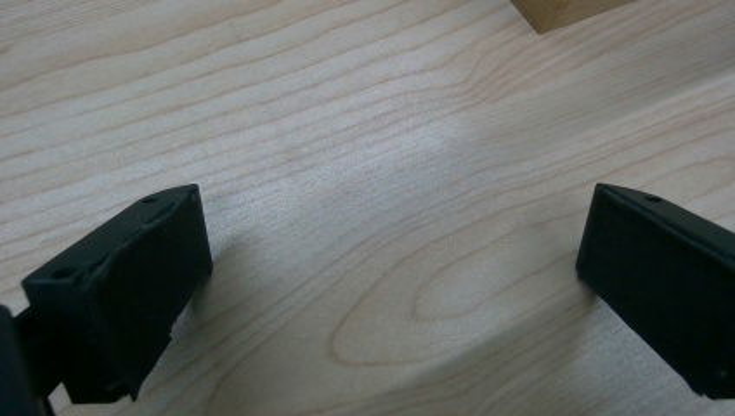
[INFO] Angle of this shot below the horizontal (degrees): 69
